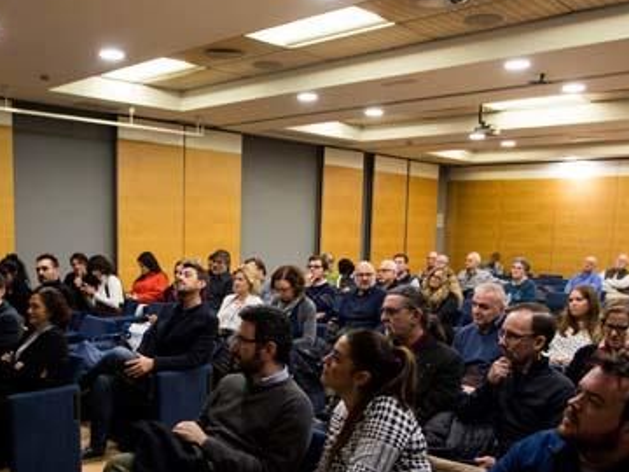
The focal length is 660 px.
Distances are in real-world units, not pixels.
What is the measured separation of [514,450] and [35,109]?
8036mm

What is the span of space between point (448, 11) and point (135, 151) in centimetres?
521

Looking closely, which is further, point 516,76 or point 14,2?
point 516,76

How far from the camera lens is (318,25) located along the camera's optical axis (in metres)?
6.15

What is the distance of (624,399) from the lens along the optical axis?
1699 mm

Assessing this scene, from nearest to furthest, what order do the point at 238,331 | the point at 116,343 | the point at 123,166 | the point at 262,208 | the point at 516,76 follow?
the point at 238,331, the point at 116,343, the point at 516,76, the point at 123,166, the point at 262,208

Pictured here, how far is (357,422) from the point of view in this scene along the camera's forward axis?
2042 millimetres

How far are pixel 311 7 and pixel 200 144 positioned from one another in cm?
570

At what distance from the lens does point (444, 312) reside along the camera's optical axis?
5.98 metres

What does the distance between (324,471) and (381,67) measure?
17.3 feet

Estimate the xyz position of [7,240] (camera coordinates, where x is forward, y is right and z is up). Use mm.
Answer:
(7905, -3861, -57)

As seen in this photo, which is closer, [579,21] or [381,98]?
[579,21]

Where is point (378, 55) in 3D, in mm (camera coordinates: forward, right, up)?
(6786, 571, 1709)

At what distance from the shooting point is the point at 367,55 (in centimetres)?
683

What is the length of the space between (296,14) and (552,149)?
938 centimetres

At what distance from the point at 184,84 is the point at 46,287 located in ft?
16.2

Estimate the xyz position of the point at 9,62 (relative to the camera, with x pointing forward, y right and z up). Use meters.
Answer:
(6.11, -2.87, 1.60)

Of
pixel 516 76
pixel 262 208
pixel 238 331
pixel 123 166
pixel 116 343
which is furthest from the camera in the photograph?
pixel 262 208

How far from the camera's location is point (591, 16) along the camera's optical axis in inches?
222

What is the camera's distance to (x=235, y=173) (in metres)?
10.7

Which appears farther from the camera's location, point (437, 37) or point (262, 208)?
point (262, 208)

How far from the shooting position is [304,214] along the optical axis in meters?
12.2

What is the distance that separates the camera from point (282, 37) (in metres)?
6.40
